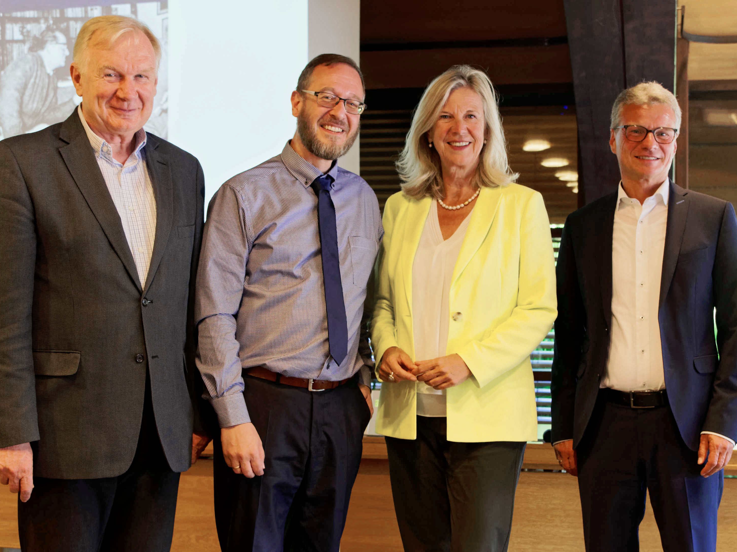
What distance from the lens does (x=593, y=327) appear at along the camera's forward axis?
2.15m

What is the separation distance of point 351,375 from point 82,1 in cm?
256

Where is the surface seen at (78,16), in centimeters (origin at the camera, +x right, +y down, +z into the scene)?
(-147, -132, 333)

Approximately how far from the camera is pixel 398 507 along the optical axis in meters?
2.07

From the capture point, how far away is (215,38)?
326cm

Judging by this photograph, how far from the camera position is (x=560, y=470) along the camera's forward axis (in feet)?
9.31

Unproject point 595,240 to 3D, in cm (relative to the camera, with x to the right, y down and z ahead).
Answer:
(76, -12, 221)

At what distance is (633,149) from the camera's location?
85.9 inches

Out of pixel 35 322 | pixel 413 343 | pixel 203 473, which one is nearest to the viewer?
pixel 35 322

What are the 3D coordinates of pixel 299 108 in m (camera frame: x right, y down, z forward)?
(-0.22, -0.54, 2.10)

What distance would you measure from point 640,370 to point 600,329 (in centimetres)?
17

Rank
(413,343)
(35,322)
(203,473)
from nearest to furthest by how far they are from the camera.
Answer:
1. (35,322)
2. (413,343)
3. (203,473)

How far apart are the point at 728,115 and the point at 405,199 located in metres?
2.42

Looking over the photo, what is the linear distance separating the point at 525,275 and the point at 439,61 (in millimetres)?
2831

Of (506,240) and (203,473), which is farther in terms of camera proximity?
(203,473)

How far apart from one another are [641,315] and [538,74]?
271cm

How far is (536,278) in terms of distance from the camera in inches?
80.9

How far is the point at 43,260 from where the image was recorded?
5.40ft

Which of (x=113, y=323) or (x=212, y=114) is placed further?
(x=212, y=114)

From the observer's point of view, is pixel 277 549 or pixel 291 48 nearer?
pixel 277 549

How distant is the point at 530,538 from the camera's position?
2854mm

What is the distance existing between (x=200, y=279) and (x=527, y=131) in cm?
314

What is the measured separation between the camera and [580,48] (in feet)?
11.7
